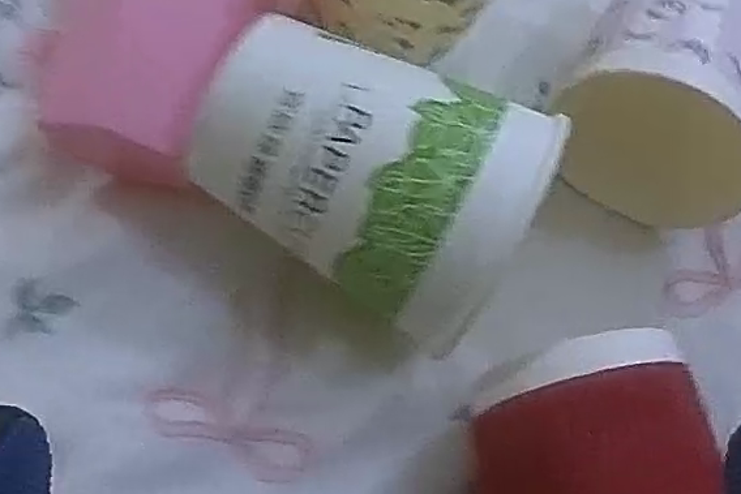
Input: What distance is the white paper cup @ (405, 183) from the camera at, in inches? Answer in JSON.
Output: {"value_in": 7.2}
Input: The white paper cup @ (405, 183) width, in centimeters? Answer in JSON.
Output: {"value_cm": 5.5}
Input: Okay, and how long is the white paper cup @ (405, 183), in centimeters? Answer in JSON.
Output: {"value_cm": 8.3}
